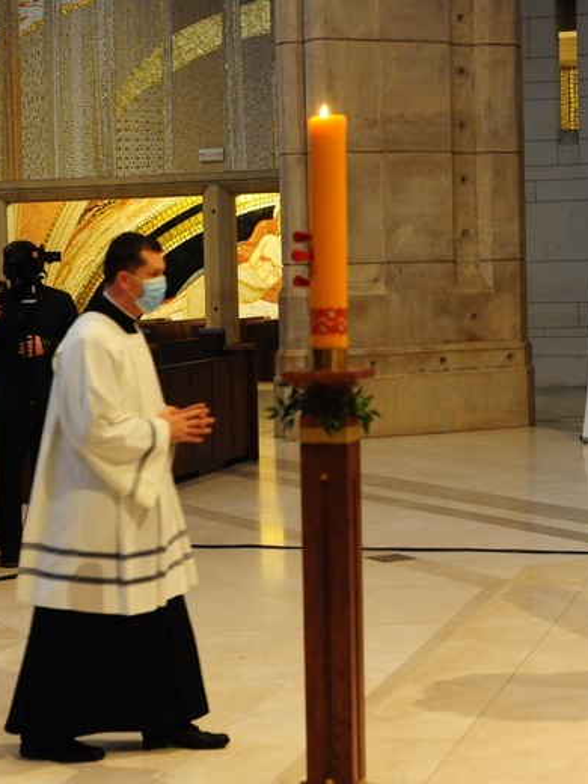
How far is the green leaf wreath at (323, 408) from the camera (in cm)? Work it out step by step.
Opposite edges: (267, 409), (379, 413)
Actual size ≈ 28.6 cm
Size in pixels = sqrt((379 - 267)^2 + (413 - 409)^2) = 112 px
Focal length ≈ 1600 px
Depth = focal length * actual size / size in pixels = 1600 * 28.6 / 112 = 408.6 cm
